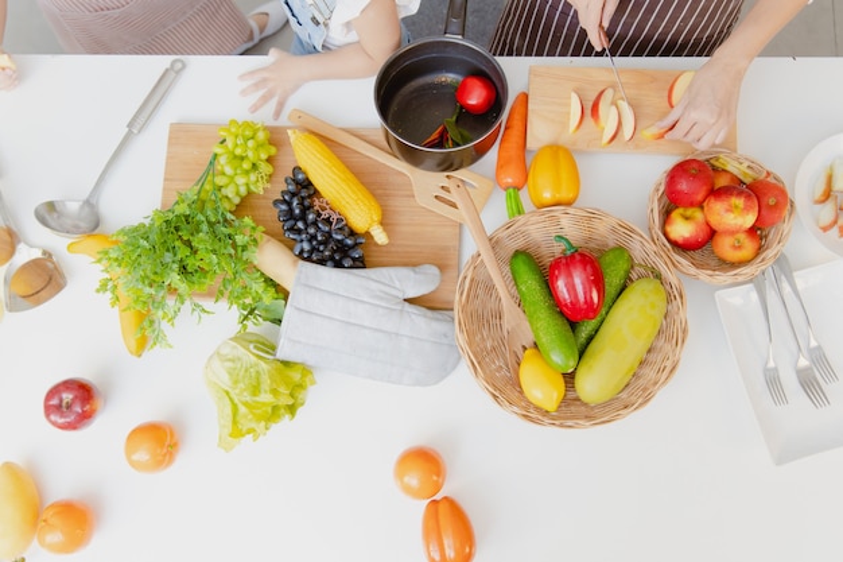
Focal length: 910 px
In camera coordinates, the wicker basket of vegetables has a depth of 1.22 m.
In camera coordinates, the fresh parsley bunch seen at (x=190, y=263) has a depth of 1.16 m.
In camera coordinates, the metal ladle seen at (x=88, y=208) has a depth of 1.30 m.
In camera coordinates, the wooden spatula has a depth of 1.26 m.
In camera coordinates, the wooden spoon has a depth of 1.17 m.
In camera coordinates, point (x=466, y=51) has a depth of 1.21 m.
Point (x=20, y=337) sits 1.27 m from the camera.
